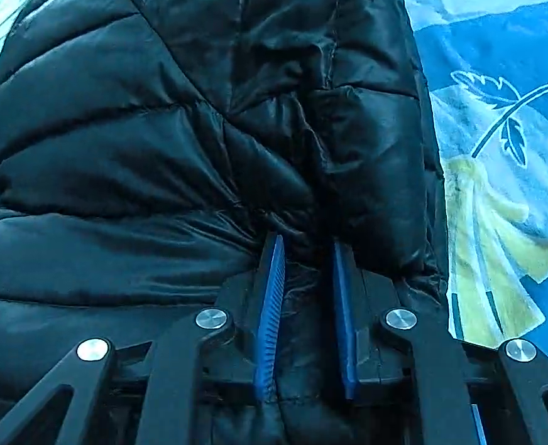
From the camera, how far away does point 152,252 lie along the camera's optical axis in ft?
0.382

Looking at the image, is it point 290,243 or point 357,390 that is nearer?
point 357,390

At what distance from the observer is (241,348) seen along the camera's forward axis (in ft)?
0.242

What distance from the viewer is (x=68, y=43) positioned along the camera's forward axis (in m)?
0.130

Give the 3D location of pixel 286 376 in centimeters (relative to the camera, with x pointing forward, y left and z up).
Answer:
(9.5, -0.3, -4.0)

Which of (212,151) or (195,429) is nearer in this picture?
(195,429)

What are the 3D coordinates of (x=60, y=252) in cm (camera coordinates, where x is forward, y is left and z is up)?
(11.9, 7.3, -1.3)

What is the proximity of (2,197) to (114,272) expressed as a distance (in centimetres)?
7.9

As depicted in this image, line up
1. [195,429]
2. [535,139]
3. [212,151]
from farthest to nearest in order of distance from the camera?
[535,139] → [212,151] → [195,429]

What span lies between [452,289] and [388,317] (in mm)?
76

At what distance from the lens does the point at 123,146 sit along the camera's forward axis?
119 mm

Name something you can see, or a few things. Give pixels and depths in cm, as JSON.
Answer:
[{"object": "jacket", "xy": [184, 72], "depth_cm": 11.8}]

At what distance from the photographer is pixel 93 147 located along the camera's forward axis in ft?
0.401

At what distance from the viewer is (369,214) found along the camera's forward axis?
10.1 cm

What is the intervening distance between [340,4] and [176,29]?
0.184 feet

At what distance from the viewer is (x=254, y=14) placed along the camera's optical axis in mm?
111

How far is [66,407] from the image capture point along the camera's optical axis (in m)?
0.056

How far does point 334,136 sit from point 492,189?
3.43 inches
